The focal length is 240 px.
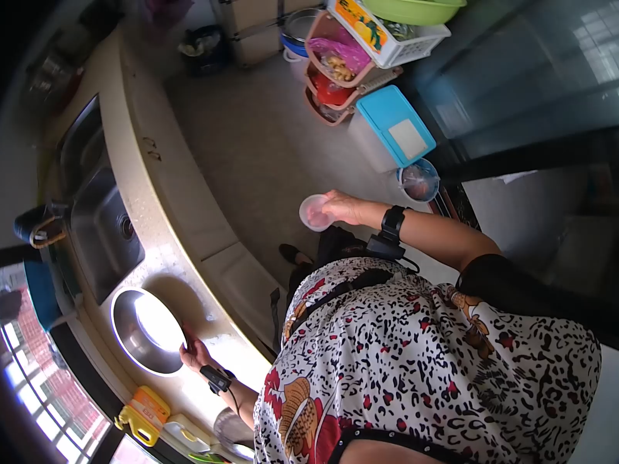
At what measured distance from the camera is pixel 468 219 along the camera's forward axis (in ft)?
4.74

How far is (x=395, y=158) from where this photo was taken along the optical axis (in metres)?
1.03

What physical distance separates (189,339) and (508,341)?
27.05 inches

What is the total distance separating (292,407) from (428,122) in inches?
52.58

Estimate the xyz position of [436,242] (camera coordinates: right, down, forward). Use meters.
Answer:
(0.216, 0.018, 0.368)

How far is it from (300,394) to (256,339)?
1.508ft

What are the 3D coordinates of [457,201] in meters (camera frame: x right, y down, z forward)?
(1.026, -0.216, 1.421)

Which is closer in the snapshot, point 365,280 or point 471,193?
point 365,280

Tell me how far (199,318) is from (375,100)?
1139mm

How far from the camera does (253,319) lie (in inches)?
27.64

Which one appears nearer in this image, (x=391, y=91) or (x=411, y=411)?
(x=411, y=411)

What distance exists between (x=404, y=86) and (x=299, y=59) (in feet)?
1.88

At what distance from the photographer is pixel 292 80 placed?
4.221 feet

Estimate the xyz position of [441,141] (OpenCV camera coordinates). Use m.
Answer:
(0.696, -0.495, 1.078)

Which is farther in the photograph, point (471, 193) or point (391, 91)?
point (471, 193)

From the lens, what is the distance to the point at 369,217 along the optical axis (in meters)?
0.43

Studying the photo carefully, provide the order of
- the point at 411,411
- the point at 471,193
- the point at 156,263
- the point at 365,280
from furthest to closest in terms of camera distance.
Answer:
the point at 471,193, the point at 156,263, the point at 365,280, the point at 411,411

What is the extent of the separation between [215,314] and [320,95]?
93.5 centimetres

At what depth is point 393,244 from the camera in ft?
1.38

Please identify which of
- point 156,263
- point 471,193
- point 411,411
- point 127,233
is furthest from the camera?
point 471,193

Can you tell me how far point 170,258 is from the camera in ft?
1.90

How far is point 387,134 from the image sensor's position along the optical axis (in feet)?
3.28

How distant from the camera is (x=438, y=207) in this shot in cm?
136.2
